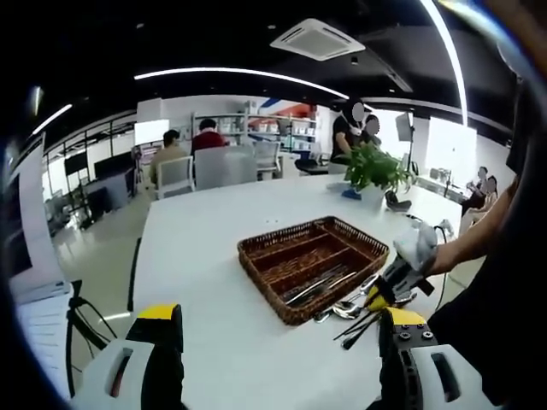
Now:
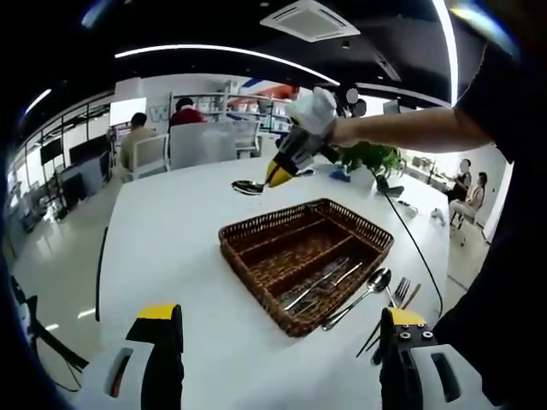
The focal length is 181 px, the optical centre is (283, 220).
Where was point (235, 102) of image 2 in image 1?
[255, 123]
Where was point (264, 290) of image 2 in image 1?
[268, 286]
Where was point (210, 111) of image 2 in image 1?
[232, 132]
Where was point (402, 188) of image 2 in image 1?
[409, 202]
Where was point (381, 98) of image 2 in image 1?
[395, 111]
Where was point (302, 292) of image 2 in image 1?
[301, 291]
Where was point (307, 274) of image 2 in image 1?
[307, 278]
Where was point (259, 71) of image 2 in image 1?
[275, 91]
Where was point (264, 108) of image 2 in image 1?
[283, 128]
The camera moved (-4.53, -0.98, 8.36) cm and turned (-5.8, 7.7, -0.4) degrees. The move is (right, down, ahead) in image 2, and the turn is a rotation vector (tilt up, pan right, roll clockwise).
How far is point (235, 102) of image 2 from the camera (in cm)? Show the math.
In image 1: (255, 123)
Lens distortion: too large to triangulate
Estimated depth: about 378.0 cm
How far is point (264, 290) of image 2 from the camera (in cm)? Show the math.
In image 1: (268, 286)
Lens distortion: small
With the camera's turn undone = (268, 286) rotated by (5.8, -7.7, 0.4) degrees = (244, 267)
Shift in y = 267 - 290 = -23 px
Pixels from centre = 267 - 220 = 47 px
Depth = (focal length * move down - pixels from centre * move ahead) / shift = (181 * (-0.98) - 47 * 8.36) / (-23) = (-177.38 - 392.92) / (-23) = -570.3 / (-23) = 24.8 cm
